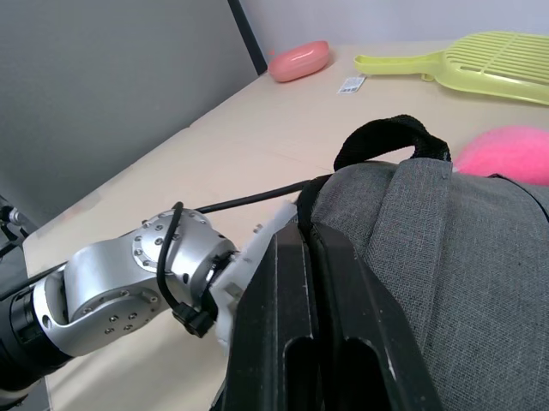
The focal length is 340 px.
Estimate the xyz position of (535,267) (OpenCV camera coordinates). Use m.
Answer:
(0.079, 0.019, 0.099)

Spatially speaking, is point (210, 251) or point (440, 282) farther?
point (210, 251)

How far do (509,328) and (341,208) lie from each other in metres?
0.056

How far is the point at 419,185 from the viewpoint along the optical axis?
114 millimetres

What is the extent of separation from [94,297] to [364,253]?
17.2cm

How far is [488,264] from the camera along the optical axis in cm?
10.0

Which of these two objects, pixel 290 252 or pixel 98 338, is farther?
pixel 98 338

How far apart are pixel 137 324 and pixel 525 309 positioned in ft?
0.711

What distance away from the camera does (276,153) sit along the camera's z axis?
1.623 ft

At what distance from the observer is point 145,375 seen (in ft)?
0.944

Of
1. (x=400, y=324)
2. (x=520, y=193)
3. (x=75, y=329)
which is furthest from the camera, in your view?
(x=75, y=329)

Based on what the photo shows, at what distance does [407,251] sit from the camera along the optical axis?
3.78 inches

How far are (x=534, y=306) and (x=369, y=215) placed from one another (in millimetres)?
51

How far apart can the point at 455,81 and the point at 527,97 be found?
0.291 feet

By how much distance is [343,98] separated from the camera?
55.5 cm

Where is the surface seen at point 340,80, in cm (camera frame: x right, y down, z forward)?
(12.2, -23.2, 62.6)

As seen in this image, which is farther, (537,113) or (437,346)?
(537,113)

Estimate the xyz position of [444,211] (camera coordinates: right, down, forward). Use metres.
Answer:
(0.054, 0.003, 0.105)

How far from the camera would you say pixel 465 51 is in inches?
17.87

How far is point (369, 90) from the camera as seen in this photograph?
21.52 inches

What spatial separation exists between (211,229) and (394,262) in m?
0.167

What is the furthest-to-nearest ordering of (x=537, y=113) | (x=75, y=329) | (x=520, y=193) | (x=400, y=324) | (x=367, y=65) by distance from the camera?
(x=367, y=65) > (x=537, y=113) > (x=75, y=329) > (x=520, y=193) > (x=400, y=324)

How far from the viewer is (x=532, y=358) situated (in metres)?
0.082
